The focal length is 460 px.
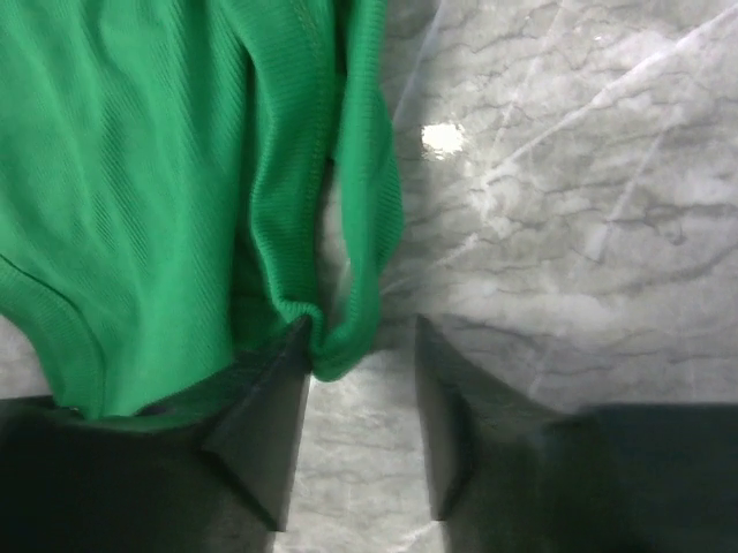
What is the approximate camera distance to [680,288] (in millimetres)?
131

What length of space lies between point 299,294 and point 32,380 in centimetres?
18.5

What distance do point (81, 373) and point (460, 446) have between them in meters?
0.22

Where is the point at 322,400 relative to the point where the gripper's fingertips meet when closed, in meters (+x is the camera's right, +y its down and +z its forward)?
(-0.017, 0.031, 0.030)

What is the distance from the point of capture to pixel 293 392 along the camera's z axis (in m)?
0.11

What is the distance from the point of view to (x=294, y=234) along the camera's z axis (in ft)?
0.52

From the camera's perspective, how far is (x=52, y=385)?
22.1 cm

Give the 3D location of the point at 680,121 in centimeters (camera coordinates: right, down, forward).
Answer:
(8.4, -4.3, 12.5)

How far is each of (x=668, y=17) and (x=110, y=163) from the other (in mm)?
187

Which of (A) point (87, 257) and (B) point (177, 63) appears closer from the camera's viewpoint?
(B) point (177, 63)

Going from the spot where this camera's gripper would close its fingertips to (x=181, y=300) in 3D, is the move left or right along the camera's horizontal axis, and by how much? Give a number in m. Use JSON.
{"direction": "left", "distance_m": 0.063}

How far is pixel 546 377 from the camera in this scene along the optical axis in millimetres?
147

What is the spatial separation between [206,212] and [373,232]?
0.06 meters

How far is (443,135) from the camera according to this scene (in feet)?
0.48

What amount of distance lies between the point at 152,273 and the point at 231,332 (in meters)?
0.04

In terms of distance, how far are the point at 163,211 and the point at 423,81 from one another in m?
0.10

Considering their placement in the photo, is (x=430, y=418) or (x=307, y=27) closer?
(x=430, y=418)

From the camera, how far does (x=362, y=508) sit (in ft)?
0.59

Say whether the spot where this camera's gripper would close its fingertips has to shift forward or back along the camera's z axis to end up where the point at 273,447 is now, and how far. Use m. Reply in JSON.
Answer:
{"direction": "back", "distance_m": 0.054}

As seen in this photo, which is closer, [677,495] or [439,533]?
[677,495]

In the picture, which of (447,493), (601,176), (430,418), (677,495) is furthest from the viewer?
(601,176)

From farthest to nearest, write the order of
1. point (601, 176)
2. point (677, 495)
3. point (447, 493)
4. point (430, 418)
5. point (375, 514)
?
point (375, 514)
point (601, 176)
point (430, 418)
point (447, 493)
point (677, 495)

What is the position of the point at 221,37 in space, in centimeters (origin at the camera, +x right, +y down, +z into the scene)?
(-4.8, -7.3, 13.8)

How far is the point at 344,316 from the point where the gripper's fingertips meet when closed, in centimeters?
2.3

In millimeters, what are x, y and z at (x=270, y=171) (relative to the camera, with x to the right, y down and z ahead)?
(-35, -33, 146)

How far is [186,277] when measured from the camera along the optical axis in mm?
153

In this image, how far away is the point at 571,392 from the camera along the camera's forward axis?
5.72 inches
